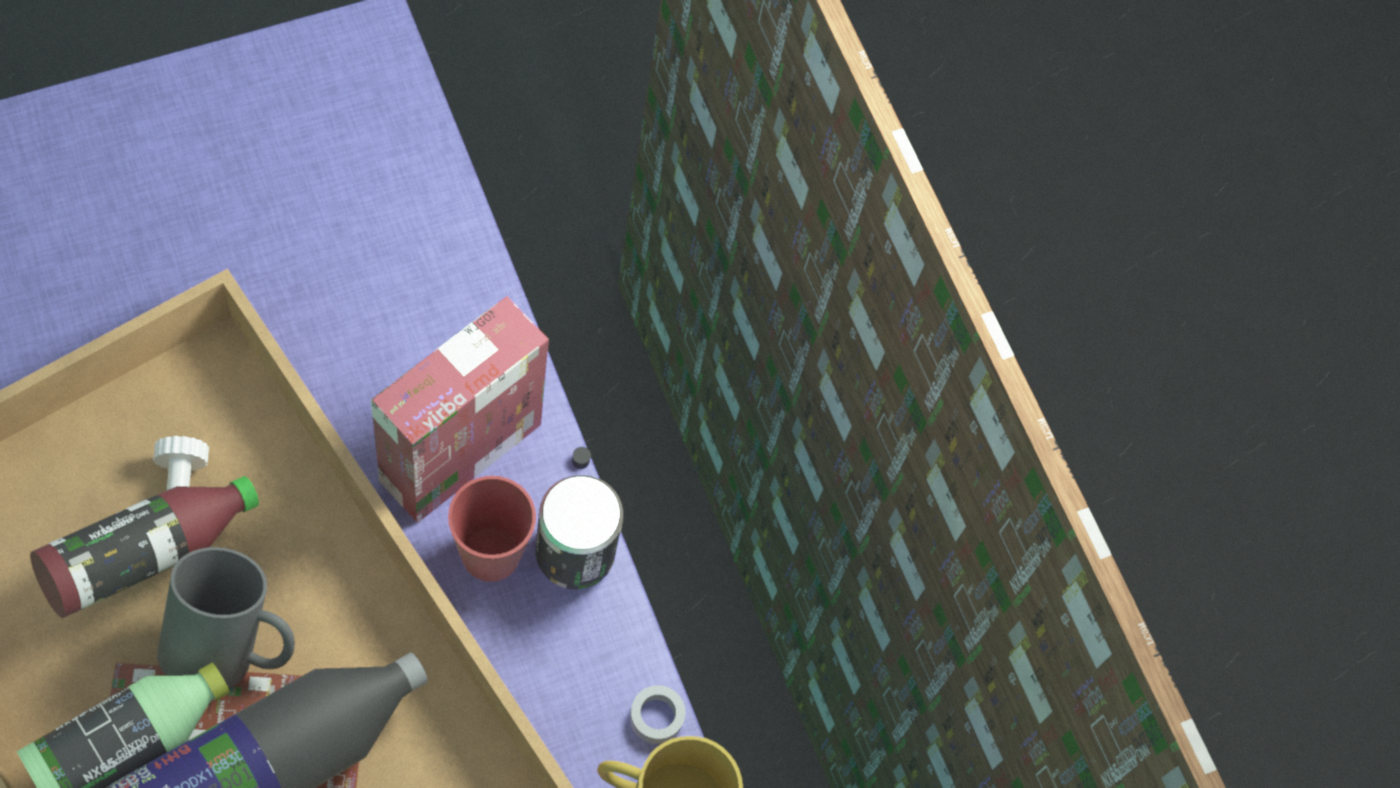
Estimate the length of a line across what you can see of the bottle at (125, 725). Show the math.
True span ≈ 6.2 cm
Edge pixels: (110, 698), (147, 763)
Apparent span = sqrt((147 - 110)^2 + (763 - 698)^2) = 75 px
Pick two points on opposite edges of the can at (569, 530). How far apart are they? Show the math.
True span ≈ 7.2 cm
Edge pixels: (538, 524), (618, 540)
Apparent span = sqrt((618 - 538)^2 + (540 - 524)^2) = 82 px
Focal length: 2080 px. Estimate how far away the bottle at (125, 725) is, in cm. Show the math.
Distance = focal length * true span / apparent span = 2080 * 6.2 / 75 = 171.9 cm
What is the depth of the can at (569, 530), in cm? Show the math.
Distance = focal length * true span / apparent span = 2080 * 7.2 / 82 = 182.6 cm
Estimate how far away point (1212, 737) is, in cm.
287.9
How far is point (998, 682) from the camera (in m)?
2.020
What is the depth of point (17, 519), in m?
1.877
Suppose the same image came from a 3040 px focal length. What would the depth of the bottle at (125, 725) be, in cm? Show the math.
Distance = focal length * true span / apparent span = 3040 * 6.2 / 75 = 251.3 cm
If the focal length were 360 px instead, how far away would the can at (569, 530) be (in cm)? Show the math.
Distance = focal length * true span / apparent span = 360 * 7.2 / 82 = 31.6 cm
